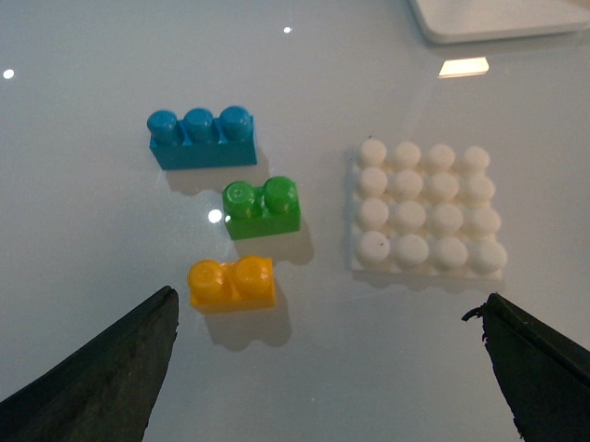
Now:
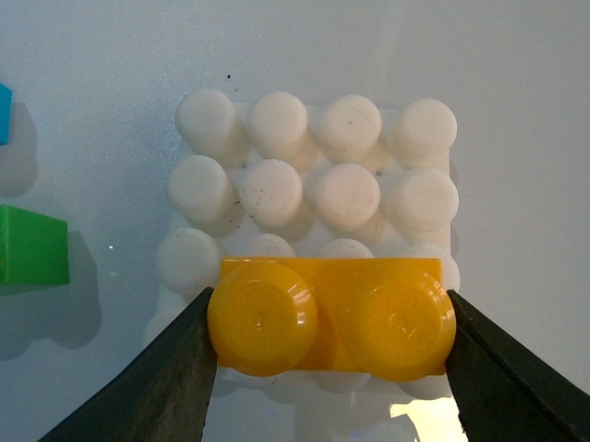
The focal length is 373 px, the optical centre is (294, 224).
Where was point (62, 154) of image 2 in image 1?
[284, 171]
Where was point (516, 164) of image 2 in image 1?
[515, 180]
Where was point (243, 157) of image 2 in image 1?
[389, 170]
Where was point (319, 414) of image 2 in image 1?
[435, 294]
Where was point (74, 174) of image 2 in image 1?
[291, 181]
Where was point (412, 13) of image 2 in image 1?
[455, 111]
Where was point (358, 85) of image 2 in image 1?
[433, 143]
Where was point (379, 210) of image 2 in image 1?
[457, 193]
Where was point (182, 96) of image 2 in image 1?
[344, 145]
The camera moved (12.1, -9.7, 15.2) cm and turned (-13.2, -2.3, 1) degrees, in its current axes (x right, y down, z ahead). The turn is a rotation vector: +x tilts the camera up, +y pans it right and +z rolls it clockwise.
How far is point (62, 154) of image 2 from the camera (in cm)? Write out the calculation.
Same point in image 1: (284, 171)
Lens distortion: small
Without the rotation = (284, 171) rotated by (13.2, 2.3, -1) degrees = (297, 79)
Shift in x = 297 − 62 = 235 px
Pixels from centre = 297 − 294 = 3 px
Depth = (focal length × move right − pixels from centre × move ahead) ÷ shift = (373 × 12.1 − 3 × 15.2) ÷ 235 = (4513.3 − 45.6) ÷ 235 = 4467.7 ÷ 235 = 19.0 cm
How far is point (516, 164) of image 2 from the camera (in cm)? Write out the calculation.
Same point in image 1: (515, 180)
Lens distortion: small
Without the rotation = (515, 180) rotated by (13.2, 2.3, -1) degrees = (548, 82)
Shift in y = 82 − 164 = -82 px
Pixels from centre = 82 − 224 = -142 px
Depth = (focal length × move down − pixels from centre × move ahead) ÷ shift = (373 × (-9.7) − (-142) × 15.2) ÷ (-82) = (-3618.1 − (-2158.4)) ÷ (-82) = -1459.7 ÷ (-82) = 17.8 cm
